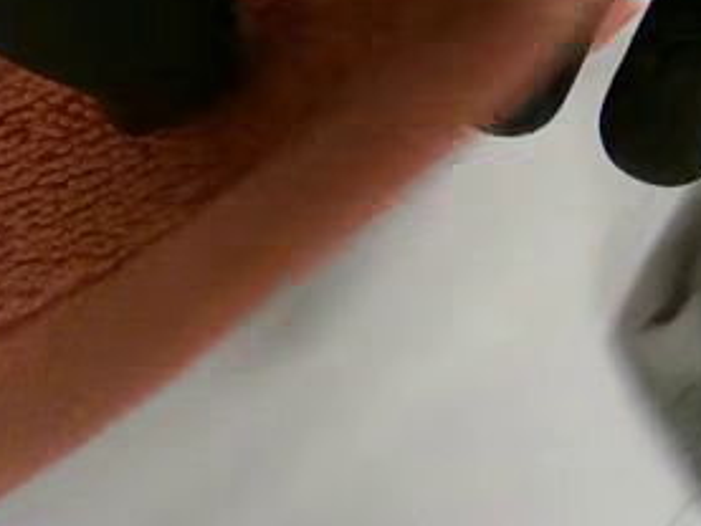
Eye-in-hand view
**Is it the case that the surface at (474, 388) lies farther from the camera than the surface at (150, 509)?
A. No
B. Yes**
B

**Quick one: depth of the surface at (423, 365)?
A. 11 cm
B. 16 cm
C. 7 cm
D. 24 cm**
D

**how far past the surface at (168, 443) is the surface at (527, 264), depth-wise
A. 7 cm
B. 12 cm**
A

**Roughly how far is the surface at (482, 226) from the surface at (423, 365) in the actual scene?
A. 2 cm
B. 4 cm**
B

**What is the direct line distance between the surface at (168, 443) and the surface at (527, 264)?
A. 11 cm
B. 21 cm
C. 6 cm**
A

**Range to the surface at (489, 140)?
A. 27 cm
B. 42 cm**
A

